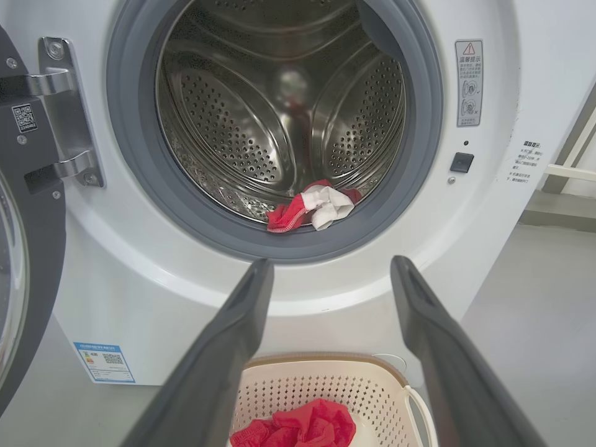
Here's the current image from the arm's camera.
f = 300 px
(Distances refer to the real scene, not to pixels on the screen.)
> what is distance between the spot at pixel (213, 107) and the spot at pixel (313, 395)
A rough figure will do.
57 cm
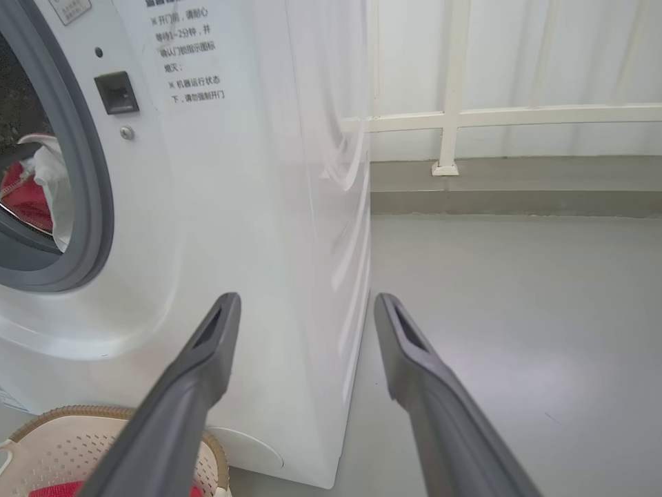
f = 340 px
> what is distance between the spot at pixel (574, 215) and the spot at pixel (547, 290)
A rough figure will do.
36 cm
